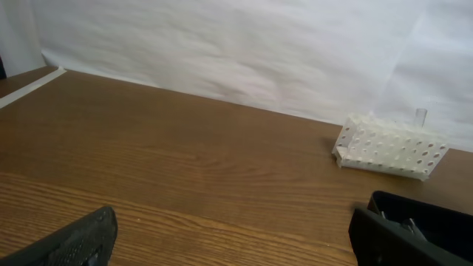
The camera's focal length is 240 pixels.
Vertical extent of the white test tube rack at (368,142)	0.091 meters
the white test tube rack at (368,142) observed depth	0.440 meters
